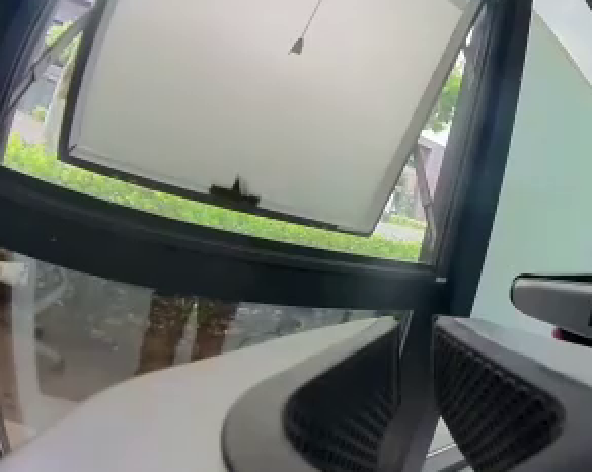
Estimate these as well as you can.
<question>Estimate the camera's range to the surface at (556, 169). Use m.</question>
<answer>0.836</answer>
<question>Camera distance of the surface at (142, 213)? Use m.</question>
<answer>0.428</answer>
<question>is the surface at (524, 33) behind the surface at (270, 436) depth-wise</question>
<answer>Yes</answer>
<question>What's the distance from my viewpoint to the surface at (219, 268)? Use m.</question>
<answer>0.478</answer>
